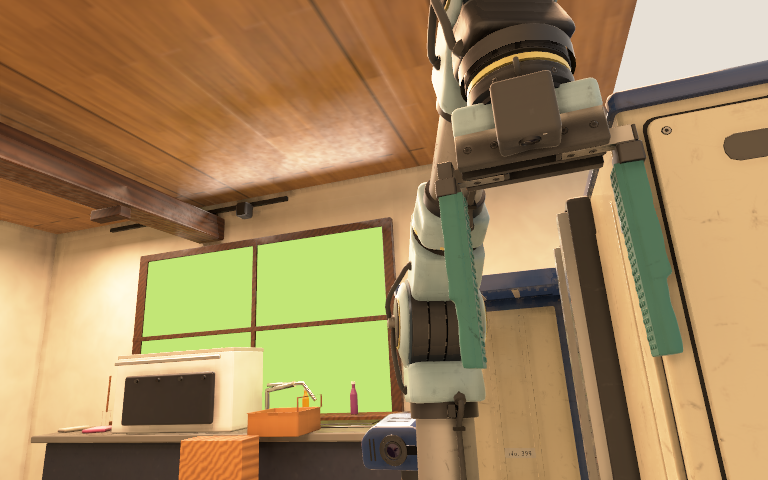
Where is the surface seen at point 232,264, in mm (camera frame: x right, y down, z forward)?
(-1394, 225, 4210)

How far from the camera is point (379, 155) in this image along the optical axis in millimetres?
3697

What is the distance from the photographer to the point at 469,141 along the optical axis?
0.865 ft

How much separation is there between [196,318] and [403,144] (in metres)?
2.461

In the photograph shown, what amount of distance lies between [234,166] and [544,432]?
11.094 feet

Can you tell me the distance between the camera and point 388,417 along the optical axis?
0.689 meters

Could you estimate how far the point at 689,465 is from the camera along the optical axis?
8.94 inches

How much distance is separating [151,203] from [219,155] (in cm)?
66.8

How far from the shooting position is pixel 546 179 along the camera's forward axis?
11.671 ft

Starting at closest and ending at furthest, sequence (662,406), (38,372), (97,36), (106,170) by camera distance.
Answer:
(662,406) < (97,36) < (106,170) < (38,372)

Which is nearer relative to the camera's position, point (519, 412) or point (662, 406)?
point (662, 406)

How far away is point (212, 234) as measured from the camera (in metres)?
4.254

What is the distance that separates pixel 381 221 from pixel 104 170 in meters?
2.065

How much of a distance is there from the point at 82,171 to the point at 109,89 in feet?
2.341

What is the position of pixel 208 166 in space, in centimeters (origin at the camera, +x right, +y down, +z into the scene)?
(-142.7, -59.8, 372.2)

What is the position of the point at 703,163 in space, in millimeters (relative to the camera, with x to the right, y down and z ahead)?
(176, -42, 252)

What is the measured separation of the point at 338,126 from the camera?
3221mm

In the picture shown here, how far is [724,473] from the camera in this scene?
0.220m

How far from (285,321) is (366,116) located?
73.45 inches

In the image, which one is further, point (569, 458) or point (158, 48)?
point (158, 48)

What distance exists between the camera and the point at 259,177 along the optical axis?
3985mm

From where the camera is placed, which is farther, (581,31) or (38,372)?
(38,372)

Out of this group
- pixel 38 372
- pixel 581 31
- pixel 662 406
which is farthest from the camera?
pixel 38 372
